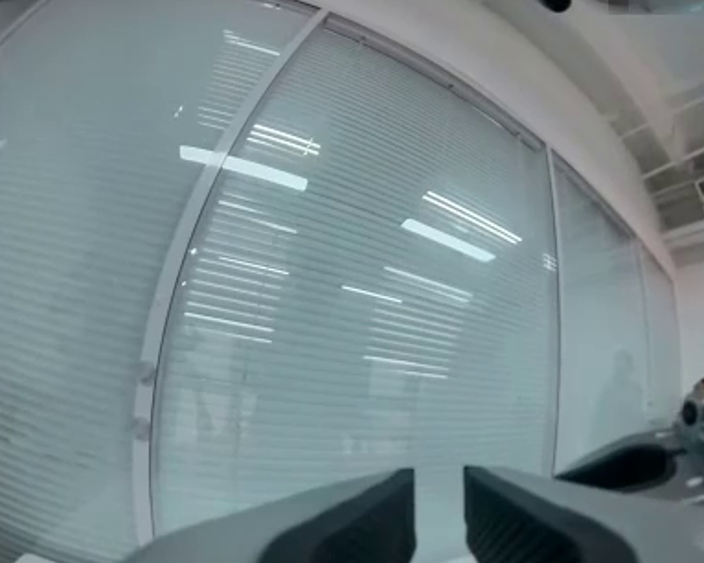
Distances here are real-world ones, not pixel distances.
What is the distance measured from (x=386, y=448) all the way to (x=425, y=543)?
310 mm

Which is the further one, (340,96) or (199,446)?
(340,96)

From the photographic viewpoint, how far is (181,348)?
50.4cm

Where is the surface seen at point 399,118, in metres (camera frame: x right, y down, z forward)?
(0.131, -0.533, 0.860)

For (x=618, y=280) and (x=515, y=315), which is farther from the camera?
(x=618, y=280)

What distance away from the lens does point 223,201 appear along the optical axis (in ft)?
1.992

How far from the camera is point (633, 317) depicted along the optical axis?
112.4 cm

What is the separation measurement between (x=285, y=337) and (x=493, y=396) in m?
0.599

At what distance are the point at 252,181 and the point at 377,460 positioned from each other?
69.2cm

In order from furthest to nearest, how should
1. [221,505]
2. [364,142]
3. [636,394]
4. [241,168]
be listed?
1. [636,394]
2. [364,142]
3. [241,168]
4. [221,505]

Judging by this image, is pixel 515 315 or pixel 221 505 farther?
pixel 515 315

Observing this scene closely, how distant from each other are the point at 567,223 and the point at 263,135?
126.9 cm

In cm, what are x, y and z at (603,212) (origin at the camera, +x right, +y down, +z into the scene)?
(146.9, -50.1, 125.4)

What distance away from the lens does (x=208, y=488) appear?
43.7cm

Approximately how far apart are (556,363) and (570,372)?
0.384 ft

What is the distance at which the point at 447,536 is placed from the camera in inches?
20.54

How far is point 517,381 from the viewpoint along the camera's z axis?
73.4 cm

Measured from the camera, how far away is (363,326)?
2.067 feet

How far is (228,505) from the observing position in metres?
0.436

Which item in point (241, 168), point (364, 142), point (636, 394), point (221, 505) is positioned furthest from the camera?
point (636, 394)

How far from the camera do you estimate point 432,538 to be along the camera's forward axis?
1.681 feet

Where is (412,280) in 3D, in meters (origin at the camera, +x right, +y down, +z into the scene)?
(0.154, -0.005, 0.707)

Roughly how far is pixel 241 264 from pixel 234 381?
234 millimetres
